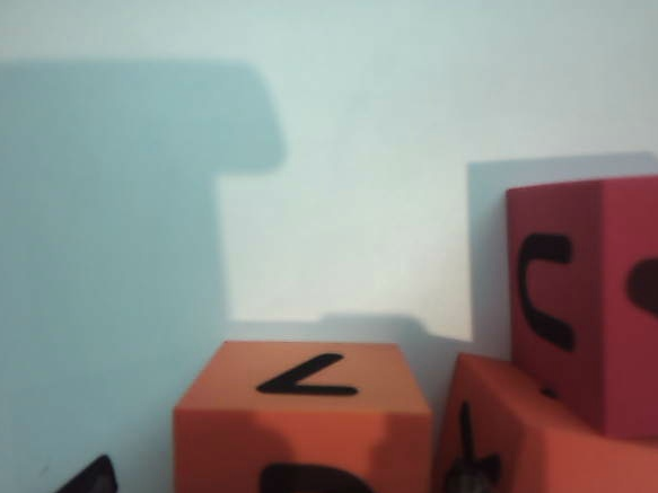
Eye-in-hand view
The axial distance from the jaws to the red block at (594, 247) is 2.5 centimetres.
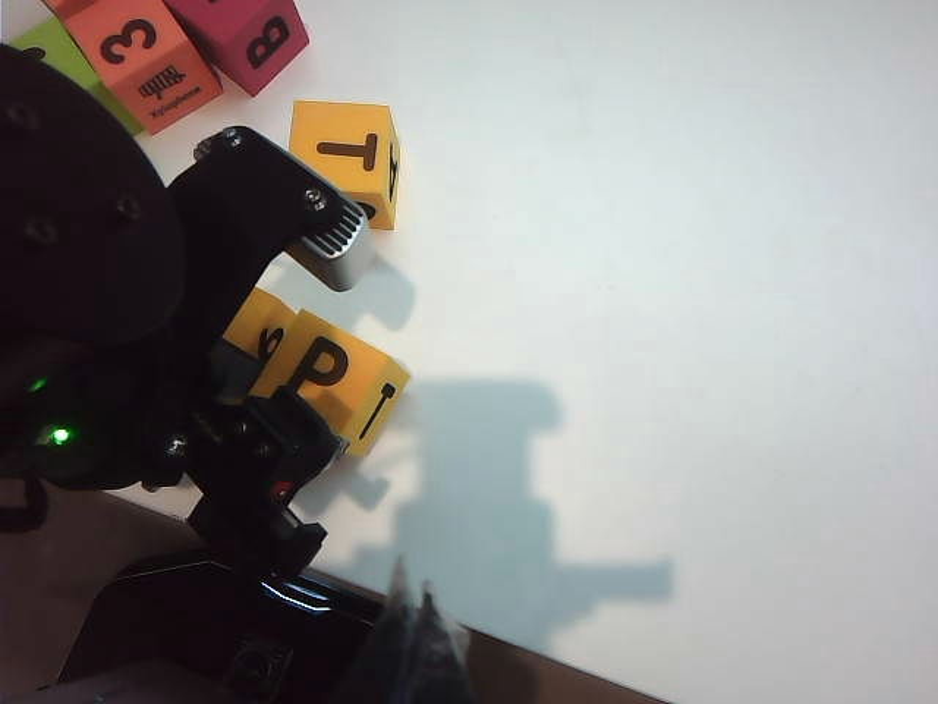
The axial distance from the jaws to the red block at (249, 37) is 34.2 centimetres.
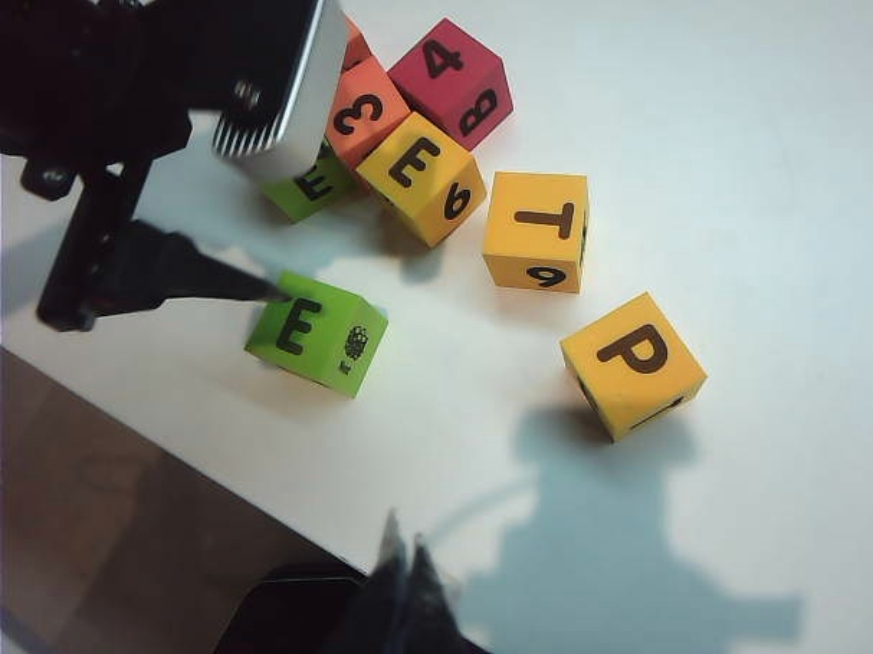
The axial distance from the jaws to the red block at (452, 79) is 33.5 centimetres.
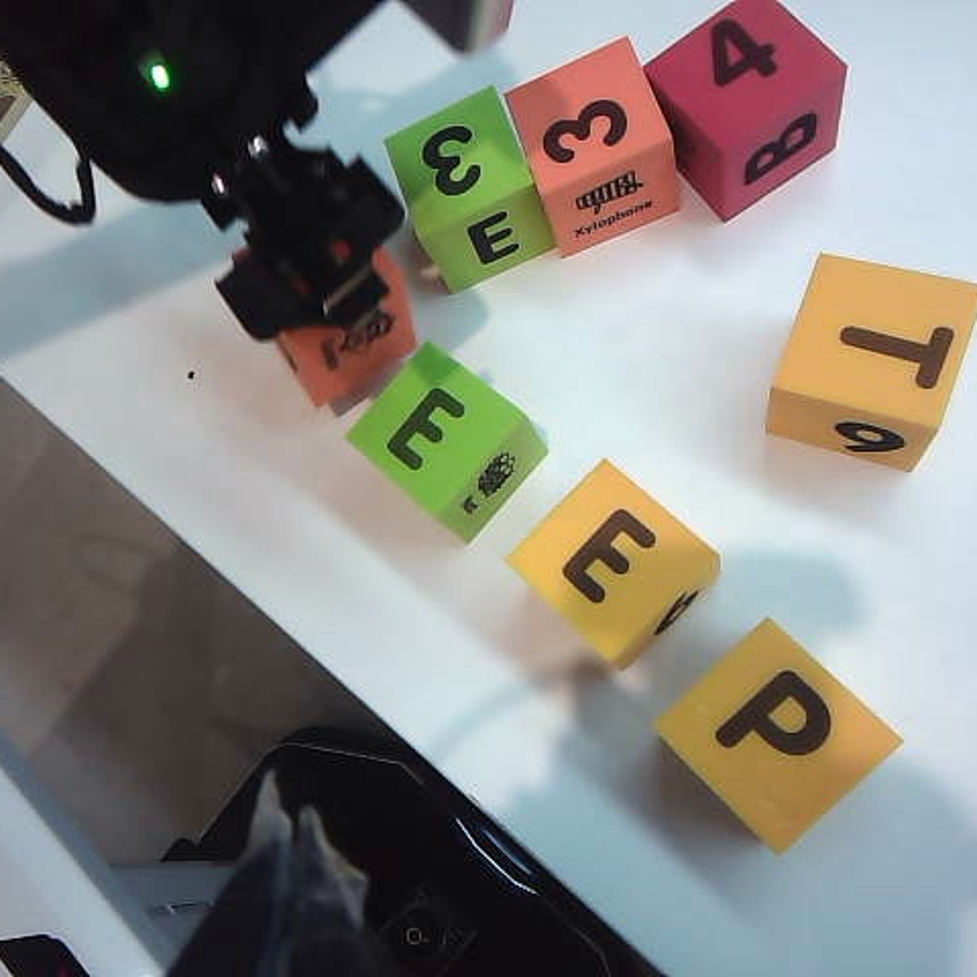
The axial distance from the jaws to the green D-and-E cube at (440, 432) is 24.1 centimetres.
